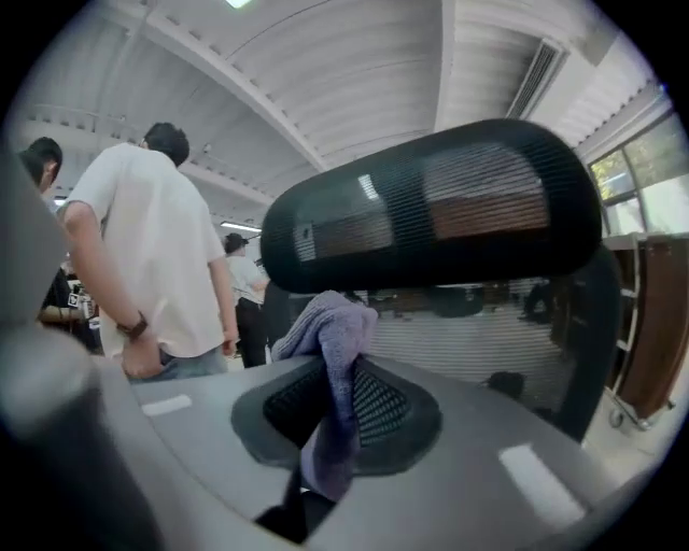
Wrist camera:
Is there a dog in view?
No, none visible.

What's the distance from my viewpoint to the surface at x=324, y=299? Roughly is fine. Answer in a sentence.
The distance between the camera and the surface at x=324, y=299 comes out to 4 inches.

The surface at x=324, y=299 from the surface at x=324, y=341, distance? Roughly is fine. Answer in a sentence.
A string stretched from the surface at x=324, y=299 to the surface at x=324, y=341 would measure 1 inch.

The cloth at x=332, y=328 is less than 6 inches from camera, true?
Yes

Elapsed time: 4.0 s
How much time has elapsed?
The elapsed time is 4.0 s.

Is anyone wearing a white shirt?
Yes, someone is.

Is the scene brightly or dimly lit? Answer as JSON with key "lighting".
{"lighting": "bright"}

